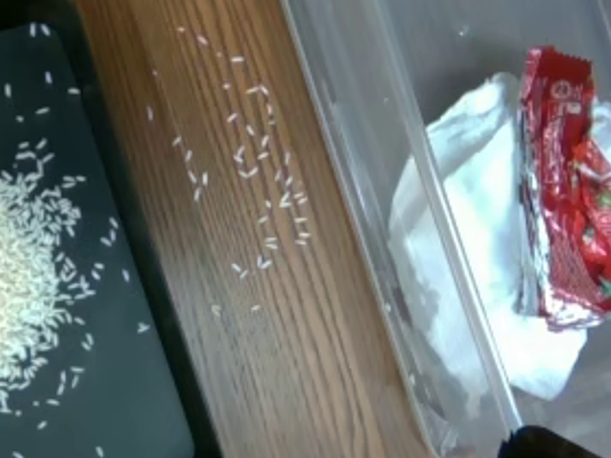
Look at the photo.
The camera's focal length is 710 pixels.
distance from the crumpled napkins at x=485, y=203 to the red wrapper at x=588, y=193 - 0.045 metres
distance from point x=601, y=295 to point x=278, y=288 - 0.153 metres
distance from point x=214, y=306 to point x=186, y=315 - 0.016 metres
distance from point x=500, y=214 to point x=162, y=184 - 0.169 metres
